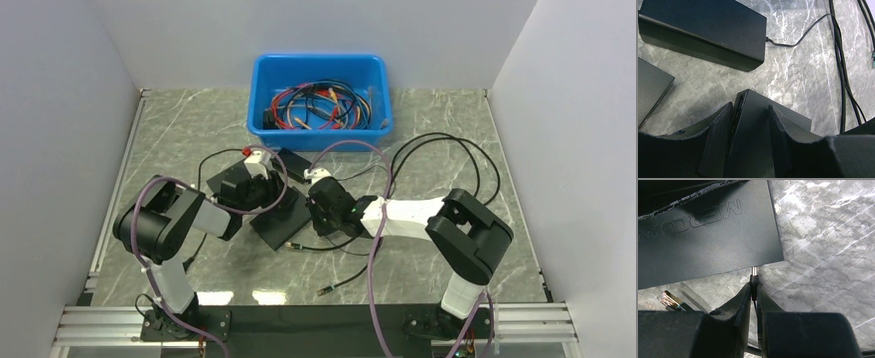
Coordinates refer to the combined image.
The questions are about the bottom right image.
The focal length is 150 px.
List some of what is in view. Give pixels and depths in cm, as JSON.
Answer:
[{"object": "switch", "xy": [708, 235], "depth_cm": 13.1}, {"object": "plug", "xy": [754, 279], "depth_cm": 13.9}]

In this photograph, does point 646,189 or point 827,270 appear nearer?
point 646,189

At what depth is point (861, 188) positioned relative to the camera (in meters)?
0.118

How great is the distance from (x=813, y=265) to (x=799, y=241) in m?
0.026

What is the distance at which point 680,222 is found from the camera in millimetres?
129

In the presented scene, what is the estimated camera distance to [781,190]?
0.421ft

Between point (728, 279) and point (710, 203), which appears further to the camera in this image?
point (728, 279)

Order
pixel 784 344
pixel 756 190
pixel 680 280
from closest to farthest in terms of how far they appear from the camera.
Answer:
1. pixel 784 344
2. pixel 756 190
3. pixel 680 280

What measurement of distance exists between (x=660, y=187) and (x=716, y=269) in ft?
0.243

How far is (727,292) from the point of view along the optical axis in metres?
0.159

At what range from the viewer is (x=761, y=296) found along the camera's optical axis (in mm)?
104

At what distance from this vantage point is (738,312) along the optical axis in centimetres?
7.5

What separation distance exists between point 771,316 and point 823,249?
0.118 m

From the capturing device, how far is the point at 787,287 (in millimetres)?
147

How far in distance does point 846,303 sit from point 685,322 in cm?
15.0

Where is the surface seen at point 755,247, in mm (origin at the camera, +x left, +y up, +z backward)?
(3, 18, -131)

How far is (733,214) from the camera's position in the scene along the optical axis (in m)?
0.123

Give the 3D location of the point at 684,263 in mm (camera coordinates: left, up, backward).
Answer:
(71, 4, -139)
